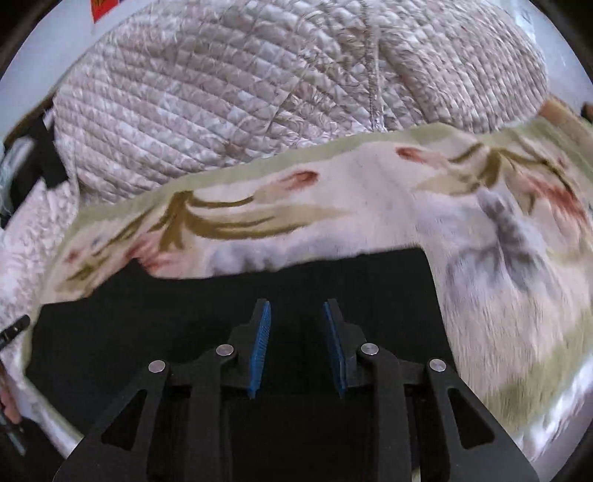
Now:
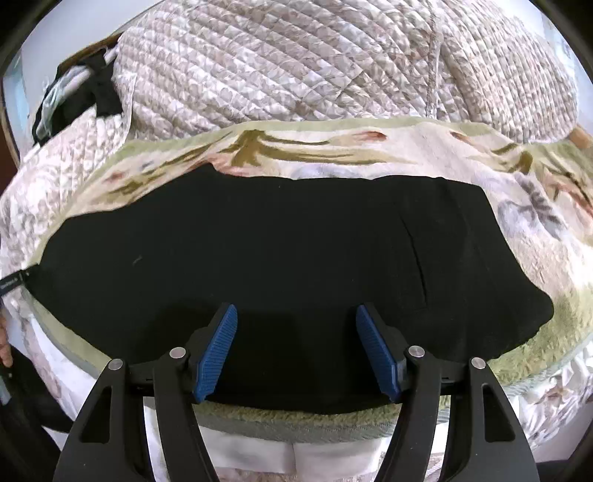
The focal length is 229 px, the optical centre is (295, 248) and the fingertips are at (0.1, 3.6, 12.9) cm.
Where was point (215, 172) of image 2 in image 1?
[139, 272]
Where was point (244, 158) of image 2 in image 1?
[170, 237]
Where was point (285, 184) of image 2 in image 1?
[196, 287]
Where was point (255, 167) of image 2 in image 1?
[179, 251]
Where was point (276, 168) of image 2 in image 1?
[197, 251]
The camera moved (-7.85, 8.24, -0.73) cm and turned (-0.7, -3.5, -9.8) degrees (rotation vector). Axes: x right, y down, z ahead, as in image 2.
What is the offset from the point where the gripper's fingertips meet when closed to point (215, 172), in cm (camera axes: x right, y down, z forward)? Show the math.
In image 1: (139, 272)
Lens distortion: too large to triangulate
Estimated depth ≈ 24.3 cm
Right of the camera ≈ -9.2 cm
Down from the camera ≈ -8.9 cm
From the fingertips = (right, down, depth) - fingertips = (-9.2, -8.9, 24.3) - (0.1, 3.6, 12.9) = (-9.3, -12.5, 11.4) cm
Would the fingertips close on that exact spot? no
